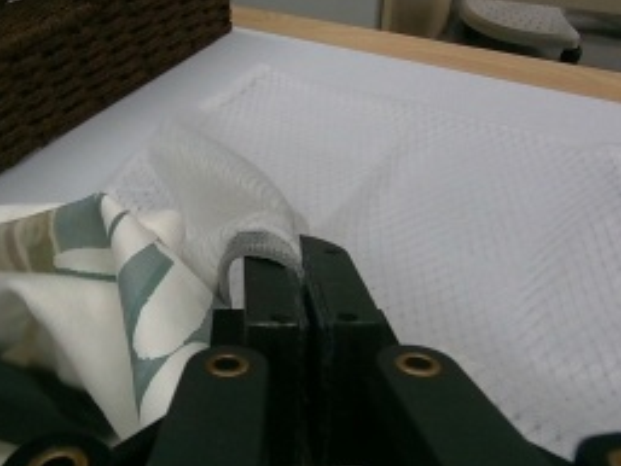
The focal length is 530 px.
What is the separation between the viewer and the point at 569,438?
188 mm

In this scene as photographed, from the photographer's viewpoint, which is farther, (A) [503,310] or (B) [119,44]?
(B) [119,44]

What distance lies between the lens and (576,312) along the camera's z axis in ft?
0.755

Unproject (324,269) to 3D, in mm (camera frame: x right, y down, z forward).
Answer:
(2, 7, 97)

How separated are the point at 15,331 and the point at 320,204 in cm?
16.9

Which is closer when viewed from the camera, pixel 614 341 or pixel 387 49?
pixel 614 341

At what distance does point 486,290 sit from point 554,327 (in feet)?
0.096

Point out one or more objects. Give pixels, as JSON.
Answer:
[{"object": "mesh bag", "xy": [460, 211]}]

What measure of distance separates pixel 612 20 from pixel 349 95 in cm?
185.2

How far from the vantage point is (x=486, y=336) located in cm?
22.0

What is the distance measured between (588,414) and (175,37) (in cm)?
35.6

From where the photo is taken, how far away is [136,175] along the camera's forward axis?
303 millimetres

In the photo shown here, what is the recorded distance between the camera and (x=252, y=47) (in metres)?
0.437

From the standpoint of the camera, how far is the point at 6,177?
302 mm

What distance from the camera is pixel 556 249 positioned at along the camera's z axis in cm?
25.8

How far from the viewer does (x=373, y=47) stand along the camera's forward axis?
453 millimetres

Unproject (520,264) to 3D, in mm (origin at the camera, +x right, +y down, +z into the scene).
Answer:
(94, 14, 251)

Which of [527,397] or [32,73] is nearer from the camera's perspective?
[527,397]
